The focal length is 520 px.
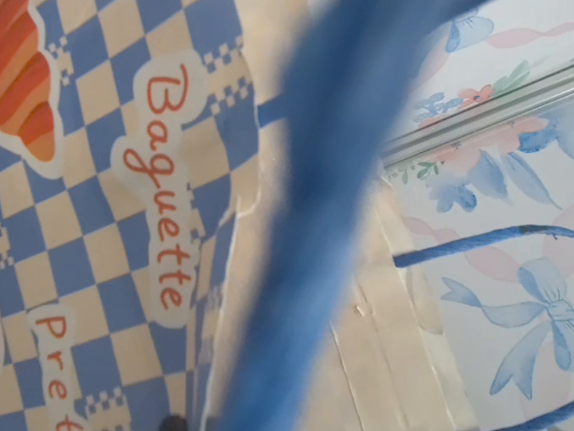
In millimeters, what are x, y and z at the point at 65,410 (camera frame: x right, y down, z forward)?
(-55, 44, 125)

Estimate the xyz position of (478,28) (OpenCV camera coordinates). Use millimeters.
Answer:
(241, -231, 696)

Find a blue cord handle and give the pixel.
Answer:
(278,233)

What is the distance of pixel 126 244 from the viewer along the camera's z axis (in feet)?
0.41

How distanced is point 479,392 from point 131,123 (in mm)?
795

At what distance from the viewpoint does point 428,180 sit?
35.65 inches

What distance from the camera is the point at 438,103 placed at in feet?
2.74

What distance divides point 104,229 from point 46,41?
53 mm

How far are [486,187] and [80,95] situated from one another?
82.6 centimetres

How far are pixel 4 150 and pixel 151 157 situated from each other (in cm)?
4.8

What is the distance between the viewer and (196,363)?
0.11 metres

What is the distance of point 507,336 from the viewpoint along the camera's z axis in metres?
0.82

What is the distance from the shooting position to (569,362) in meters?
0.79

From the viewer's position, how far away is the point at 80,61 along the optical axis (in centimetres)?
12.7

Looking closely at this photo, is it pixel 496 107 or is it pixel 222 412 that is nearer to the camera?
pixel 222 412

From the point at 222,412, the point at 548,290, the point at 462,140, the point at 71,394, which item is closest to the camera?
the point at 222,412

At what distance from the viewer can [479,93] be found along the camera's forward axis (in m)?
0.84

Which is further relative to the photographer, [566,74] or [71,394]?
[566,74]
